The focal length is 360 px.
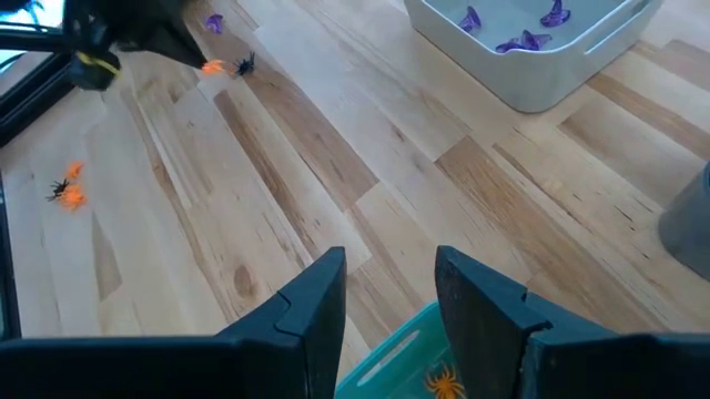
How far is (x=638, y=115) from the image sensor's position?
0.882 ft

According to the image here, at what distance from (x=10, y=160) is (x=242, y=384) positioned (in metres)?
0.693

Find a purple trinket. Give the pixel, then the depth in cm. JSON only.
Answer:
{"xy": [213, 22], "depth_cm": 47.8}

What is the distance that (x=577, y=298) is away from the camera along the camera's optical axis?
0.240 m

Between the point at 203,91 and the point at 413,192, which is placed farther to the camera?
the point at 203,91

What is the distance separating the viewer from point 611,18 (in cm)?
21.9

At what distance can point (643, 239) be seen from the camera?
24.0 cm

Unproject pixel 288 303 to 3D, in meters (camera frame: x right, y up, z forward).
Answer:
(-0.014, -0.020, 0.069)

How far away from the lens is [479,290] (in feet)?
0.247

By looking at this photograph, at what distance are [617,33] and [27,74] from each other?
2.466ft

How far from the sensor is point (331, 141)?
349 millimetres

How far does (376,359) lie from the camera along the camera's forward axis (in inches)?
7.57

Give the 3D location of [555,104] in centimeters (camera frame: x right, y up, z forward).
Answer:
(15.5, 7.7, 28.7)

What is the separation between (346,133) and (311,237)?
0.106 metres

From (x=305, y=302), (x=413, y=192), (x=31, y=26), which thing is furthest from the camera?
(x=31, y=26)

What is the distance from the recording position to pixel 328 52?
0.392 metres

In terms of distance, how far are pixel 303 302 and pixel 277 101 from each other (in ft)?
1.161

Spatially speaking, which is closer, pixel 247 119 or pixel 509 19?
pixel 509 19
